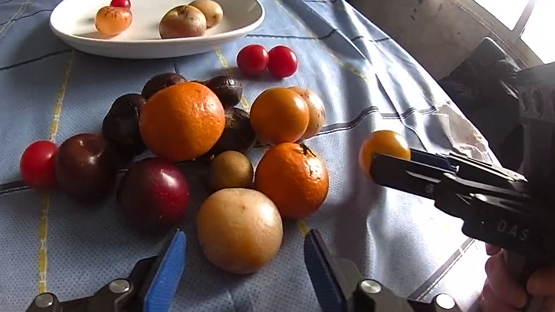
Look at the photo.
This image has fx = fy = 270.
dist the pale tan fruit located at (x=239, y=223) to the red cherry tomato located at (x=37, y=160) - 12.2 cm
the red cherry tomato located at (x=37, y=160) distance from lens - 12.1 cm
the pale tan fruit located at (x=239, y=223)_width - 4.2 cm
